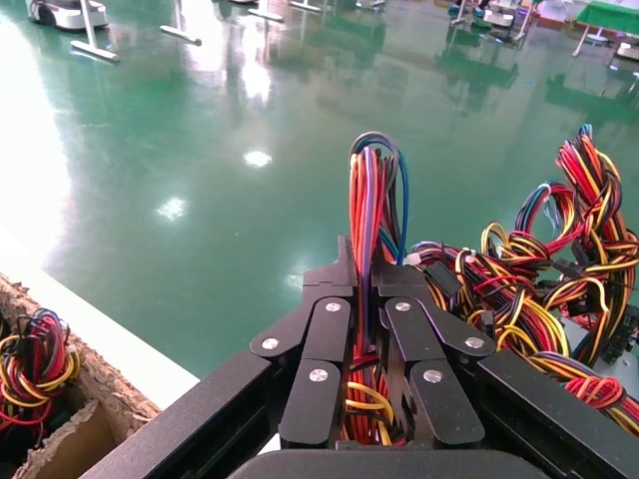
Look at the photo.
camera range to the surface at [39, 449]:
0.297 m
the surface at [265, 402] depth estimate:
0.095 m
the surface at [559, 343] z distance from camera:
0.253 m
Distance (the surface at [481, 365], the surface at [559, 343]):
0.196 m
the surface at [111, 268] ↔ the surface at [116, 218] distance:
0.324 m
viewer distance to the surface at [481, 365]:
0.093 m
